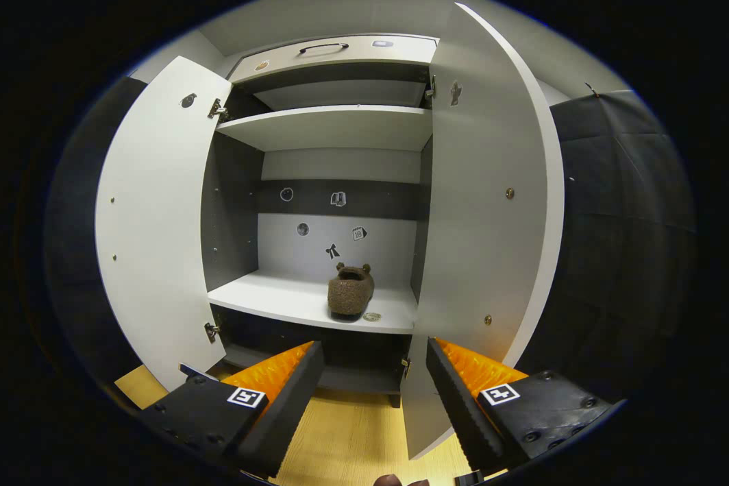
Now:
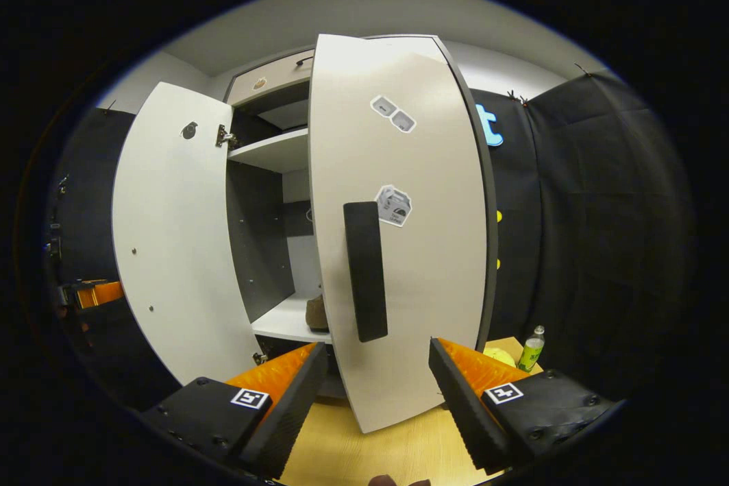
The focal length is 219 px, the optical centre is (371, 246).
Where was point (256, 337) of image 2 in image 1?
[211, 307]
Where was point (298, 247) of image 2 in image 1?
[269, 225]
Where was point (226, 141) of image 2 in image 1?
[218, 114]
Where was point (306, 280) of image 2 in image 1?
[274, 259]
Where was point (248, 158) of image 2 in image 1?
[235, 132]
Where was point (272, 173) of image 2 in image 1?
[255, 149]
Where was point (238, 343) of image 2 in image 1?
[192, 310]
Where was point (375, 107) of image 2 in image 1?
moved
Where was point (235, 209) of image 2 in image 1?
[213, 178]
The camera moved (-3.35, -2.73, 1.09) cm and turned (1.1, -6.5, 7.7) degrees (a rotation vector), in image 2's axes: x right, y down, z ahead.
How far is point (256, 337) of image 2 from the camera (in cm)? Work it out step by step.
In image 1: (211, 307)
Lens distortion: too large to triangulate
Depth by eye ~ 42.7 cm
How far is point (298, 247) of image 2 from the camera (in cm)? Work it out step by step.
In image 1: (269, 225)
Lens distortion: too large to triangulate
Depth by eye ~ 66.8 cm
